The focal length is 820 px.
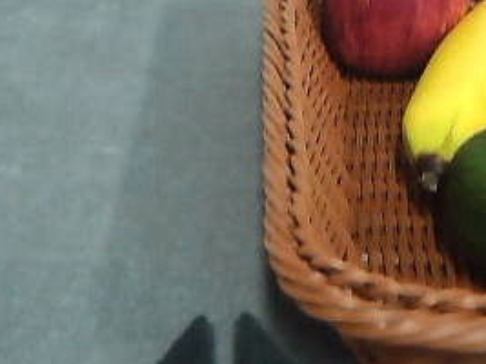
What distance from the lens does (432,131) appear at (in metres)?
0.32

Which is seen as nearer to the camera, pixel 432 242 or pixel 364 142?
pixel 432 242

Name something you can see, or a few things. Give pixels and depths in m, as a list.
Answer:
- wicker basket [306, 215]: 0.238 m

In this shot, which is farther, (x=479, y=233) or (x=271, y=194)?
(x=479, y=233)

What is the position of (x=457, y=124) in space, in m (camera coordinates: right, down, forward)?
(0.083, -0.022, 0.320)

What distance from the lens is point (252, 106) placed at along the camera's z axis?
40.8 cm

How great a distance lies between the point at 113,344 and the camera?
27.9cm

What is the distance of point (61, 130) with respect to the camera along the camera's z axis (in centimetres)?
38.7

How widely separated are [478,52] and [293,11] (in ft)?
0.26

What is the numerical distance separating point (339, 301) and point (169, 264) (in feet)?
0.37

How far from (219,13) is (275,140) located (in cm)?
24.2

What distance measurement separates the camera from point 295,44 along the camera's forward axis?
1.088ft

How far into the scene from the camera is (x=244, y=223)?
0.33 meters

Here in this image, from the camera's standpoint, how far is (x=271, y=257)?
23.0 centimetres

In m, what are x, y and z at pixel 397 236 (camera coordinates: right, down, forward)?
(0.059, 0.021, 0.321)

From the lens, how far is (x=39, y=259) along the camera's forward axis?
31.3cm

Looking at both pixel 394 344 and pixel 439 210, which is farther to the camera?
pixel 439 210

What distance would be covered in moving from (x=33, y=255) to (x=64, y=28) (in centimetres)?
20.1
